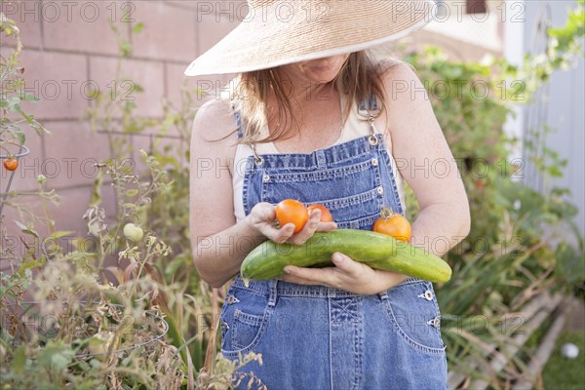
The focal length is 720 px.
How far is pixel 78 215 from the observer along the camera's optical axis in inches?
131

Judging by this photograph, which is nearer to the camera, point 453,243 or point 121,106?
point 453,243

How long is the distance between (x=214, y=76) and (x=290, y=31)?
97.6 inches

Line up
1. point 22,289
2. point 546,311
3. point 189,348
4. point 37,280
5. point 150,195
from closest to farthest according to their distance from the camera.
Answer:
point 37,280 < point 22,289 < point 189,348 < point 150,195 < point 546,311

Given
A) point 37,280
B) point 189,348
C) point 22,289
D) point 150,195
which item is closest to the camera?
point 37,280

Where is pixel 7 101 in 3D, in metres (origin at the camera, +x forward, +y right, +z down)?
(1.77, -0.70, -0.23)

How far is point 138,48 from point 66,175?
824 mm

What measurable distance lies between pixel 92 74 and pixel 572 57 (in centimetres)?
416

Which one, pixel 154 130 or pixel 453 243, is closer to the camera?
pixel 453 243

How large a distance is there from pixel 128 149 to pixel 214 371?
2.12 metres

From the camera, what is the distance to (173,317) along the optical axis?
284 cm

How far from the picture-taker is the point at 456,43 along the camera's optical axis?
919cm

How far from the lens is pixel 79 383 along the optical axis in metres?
1.55

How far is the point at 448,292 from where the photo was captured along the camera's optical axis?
4.34 metres

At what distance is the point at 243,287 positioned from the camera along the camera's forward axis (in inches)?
85.1

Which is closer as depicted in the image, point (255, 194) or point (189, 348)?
point (255, 194)

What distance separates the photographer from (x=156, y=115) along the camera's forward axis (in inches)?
151

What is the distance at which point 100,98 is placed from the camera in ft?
11.2

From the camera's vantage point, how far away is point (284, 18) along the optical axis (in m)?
2.03

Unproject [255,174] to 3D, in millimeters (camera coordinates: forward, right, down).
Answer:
(2121, -107, -61)

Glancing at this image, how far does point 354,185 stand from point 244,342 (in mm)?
556

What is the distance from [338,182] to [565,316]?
380 cm

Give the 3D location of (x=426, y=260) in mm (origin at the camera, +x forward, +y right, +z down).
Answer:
(1979, 366, 180)
